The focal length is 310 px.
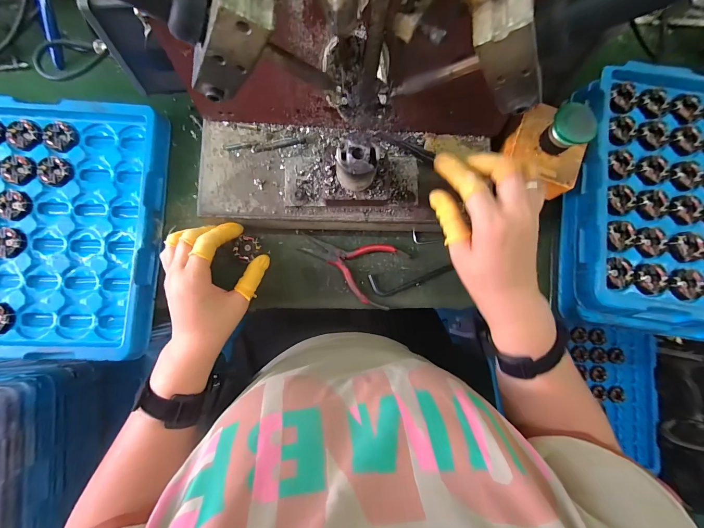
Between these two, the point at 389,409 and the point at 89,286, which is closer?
the point at 389,409

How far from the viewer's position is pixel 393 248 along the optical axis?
1.128 feet

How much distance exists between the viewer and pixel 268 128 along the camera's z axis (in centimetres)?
31.1

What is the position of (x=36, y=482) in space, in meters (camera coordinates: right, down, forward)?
(-0.391, 0.271, 0.379)

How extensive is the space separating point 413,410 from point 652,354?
68.5cm

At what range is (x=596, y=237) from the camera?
30.6 centimetres

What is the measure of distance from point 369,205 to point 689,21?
53.4cm

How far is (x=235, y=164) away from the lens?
0.308m

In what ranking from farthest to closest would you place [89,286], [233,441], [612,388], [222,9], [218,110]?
[612,388]
[89,286]
[218,110]
[233,441]
[222,9]

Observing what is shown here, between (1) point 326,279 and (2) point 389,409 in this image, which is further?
(1) point 326,279

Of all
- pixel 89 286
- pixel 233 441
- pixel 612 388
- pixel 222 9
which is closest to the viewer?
pixel 222 9

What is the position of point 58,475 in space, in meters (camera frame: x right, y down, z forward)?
(-0.391, 0.281, 0.407)

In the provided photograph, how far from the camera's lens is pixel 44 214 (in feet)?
1.089

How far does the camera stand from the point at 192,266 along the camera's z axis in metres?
0.279

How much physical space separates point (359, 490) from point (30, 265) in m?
0.395

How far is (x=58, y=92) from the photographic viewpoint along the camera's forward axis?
13.15 inches

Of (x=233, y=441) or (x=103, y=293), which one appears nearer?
(x=233, y=441)

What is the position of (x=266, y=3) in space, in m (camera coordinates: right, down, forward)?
(-0.032, -0.098, 0.116)

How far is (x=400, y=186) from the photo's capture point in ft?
0.988

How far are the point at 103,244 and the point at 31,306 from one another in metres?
0.094

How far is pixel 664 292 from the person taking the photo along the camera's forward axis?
31.1cm

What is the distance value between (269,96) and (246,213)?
112 mm

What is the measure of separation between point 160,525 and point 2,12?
588mm
